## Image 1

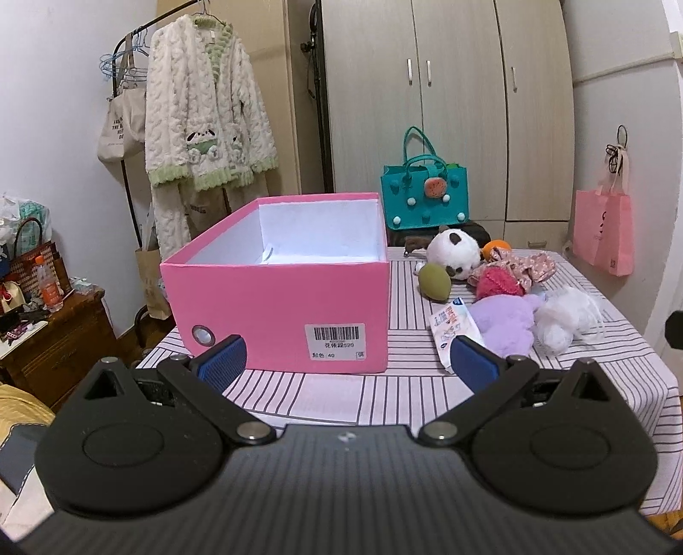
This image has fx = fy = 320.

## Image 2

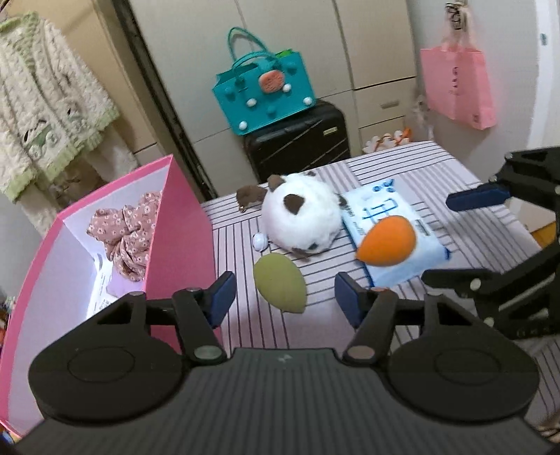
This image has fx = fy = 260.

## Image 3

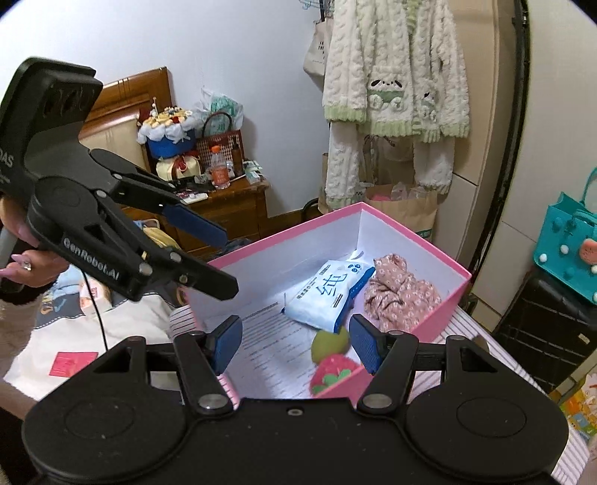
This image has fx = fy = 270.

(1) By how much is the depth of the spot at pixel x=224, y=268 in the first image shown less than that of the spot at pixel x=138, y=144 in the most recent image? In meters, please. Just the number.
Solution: 0.725
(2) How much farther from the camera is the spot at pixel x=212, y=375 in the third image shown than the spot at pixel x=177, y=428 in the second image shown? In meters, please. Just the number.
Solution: 0.038
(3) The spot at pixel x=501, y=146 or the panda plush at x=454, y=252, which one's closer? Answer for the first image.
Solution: panda plush at x=454, y=252
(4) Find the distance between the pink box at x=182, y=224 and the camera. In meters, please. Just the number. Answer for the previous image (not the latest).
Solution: 0.226
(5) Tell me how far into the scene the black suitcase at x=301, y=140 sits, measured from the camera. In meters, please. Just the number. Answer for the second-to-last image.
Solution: 0.829
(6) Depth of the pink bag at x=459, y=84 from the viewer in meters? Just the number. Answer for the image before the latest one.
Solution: 0.652
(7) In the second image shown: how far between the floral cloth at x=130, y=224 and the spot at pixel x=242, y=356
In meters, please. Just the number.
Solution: 0.209
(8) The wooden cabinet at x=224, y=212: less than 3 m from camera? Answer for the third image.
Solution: Yes.
